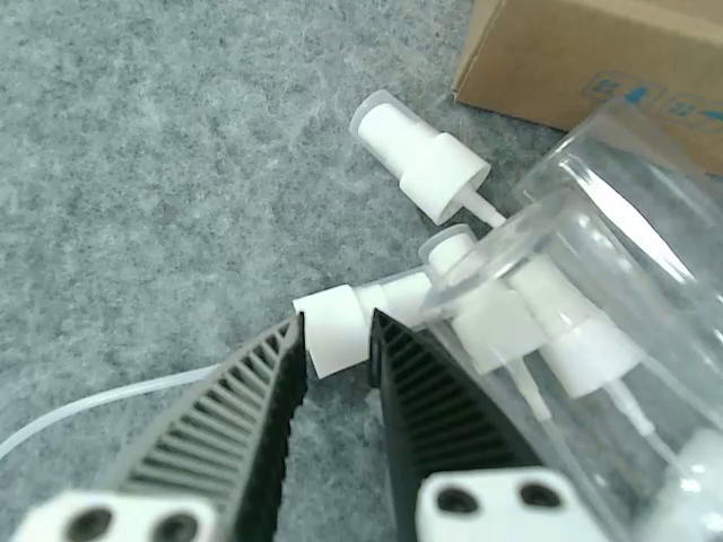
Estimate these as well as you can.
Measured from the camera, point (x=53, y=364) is 16.0 cm away.
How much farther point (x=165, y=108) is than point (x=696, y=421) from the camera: 3.7 cm.
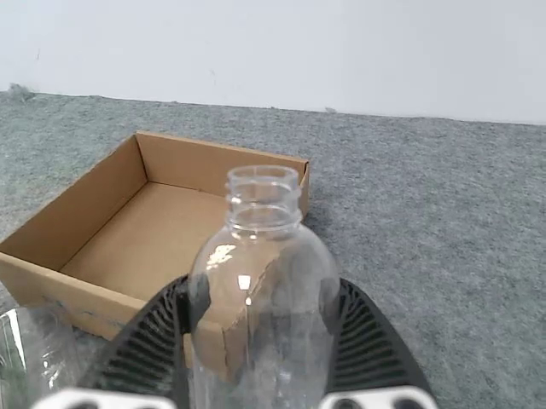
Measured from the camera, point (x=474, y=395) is 20.7 cm away.
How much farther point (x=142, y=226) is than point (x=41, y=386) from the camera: 9.2 cm.
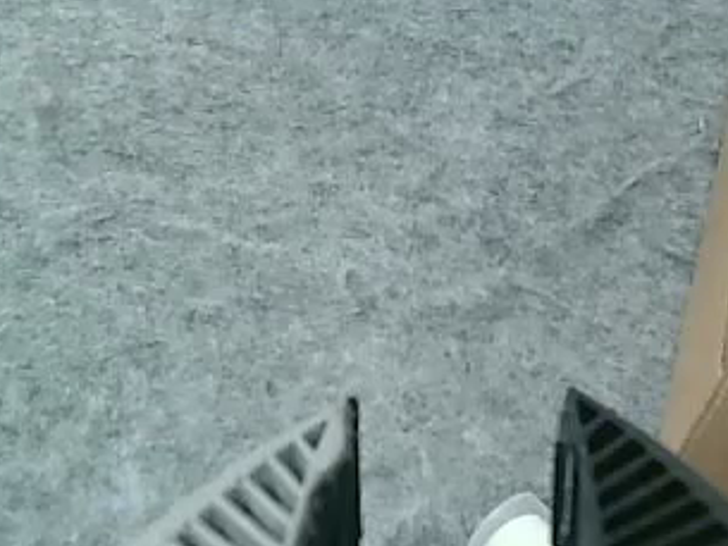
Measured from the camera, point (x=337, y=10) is 34.8 cm away.
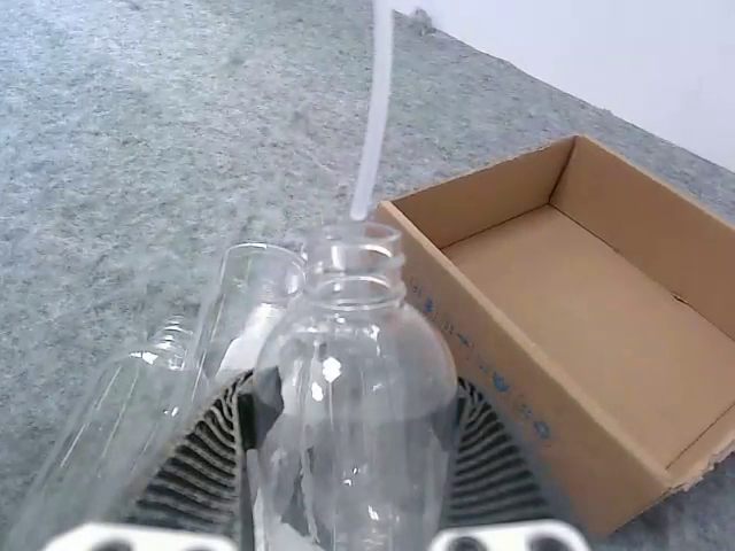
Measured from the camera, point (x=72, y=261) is 26.9 cm away.
